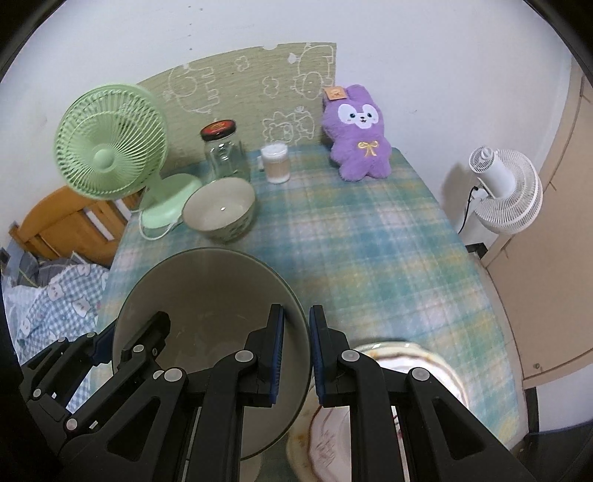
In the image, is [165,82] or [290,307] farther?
[165,82]

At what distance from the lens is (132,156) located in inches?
10.21

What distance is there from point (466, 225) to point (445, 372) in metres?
1.06

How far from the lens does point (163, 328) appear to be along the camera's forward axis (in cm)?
13.3

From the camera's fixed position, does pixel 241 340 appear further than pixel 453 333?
No

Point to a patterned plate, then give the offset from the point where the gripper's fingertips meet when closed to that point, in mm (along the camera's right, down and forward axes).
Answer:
(333, 442), offset (39, 159, 46)

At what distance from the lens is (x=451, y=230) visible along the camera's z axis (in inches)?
14.38

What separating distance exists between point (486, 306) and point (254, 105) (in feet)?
2.00

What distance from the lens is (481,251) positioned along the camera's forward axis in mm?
1098

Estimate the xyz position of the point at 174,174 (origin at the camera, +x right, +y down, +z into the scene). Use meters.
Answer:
(-0.323, -0.212, 0.522)

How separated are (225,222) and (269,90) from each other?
31.4 cm

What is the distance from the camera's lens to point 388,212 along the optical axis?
0.40 meters

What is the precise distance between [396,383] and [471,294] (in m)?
0.34

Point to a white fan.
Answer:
(504, 189)

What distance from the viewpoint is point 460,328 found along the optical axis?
10.29 inches

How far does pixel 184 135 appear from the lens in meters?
0.46

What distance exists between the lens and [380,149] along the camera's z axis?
413 mm

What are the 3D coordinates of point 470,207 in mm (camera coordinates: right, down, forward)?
(547, -146, 547)
